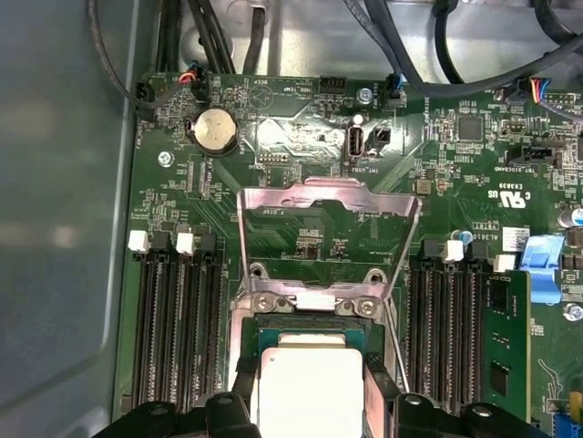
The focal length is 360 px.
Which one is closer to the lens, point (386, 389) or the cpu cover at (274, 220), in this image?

point (386, 389)

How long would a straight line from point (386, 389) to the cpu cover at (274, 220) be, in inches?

3.4 in

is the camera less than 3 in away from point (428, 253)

no

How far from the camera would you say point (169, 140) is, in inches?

6.9 in

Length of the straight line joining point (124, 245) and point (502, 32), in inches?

8.8 in

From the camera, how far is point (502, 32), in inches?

7.6 in

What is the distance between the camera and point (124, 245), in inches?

6.7 in

